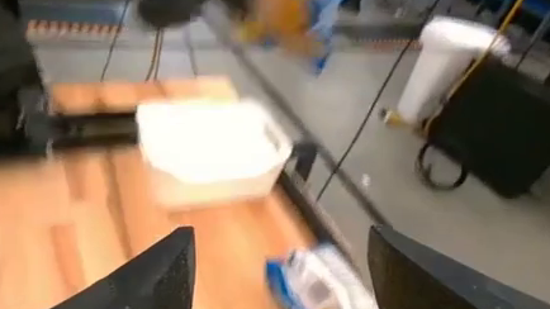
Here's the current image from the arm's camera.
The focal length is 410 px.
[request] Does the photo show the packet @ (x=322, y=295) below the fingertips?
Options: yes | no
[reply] yes
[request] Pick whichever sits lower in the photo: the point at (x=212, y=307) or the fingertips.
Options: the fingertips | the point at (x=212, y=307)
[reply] the point at (x=212, y=307)
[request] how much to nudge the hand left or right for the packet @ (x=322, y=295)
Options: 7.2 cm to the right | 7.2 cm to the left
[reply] 7.2 cm to the right
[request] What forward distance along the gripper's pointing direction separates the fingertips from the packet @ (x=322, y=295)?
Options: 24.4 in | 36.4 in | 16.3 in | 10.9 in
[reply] 10.9 in
